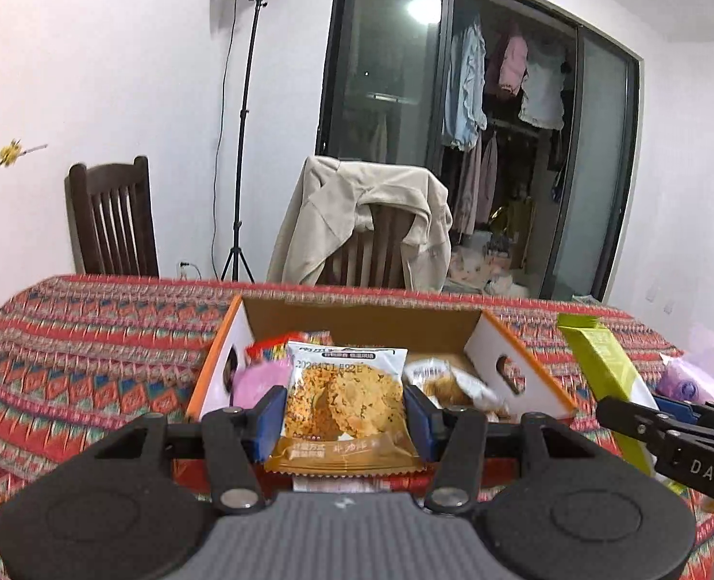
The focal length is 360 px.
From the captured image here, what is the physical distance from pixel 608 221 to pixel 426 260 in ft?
6.782

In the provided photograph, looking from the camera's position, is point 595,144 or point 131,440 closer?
point 131,440

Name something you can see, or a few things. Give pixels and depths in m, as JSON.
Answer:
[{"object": "open cardboard box", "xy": [508, 355], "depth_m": 0.403}, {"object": "cookie packet", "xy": [346, 406], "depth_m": 0.142}]

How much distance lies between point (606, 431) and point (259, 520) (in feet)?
1.497

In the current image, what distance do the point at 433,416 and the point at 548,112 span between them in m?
3.328

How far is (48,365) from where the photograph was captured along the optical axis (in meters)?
0.320

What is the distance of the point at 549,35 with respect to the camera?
2.018 m

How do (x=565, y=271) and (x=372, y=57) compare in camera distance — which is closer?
(x=372, y=57)

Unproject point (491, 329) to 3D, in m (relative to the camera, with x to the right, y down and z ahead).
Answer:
(0.177, 0.050, 0.450)

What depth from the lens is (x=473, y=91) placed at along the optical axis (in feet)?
7.447

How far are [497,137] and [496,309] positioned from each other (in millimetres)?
3076

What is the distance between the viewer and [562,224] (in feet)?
7.363

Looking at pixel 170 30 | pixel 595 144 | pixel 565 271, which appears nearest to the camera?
pixel 170 30

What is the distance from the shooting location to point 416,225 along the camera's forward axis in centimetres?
118.6

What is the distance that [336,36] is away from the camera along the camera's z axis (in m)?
1.613

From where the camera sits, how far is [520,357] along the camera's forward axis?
0.378 meters

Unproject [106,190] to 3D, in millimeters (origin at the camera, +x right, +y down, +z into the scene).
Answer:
(-642, -265, 739)

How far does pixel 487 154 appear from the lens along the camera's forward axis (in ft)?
9.901
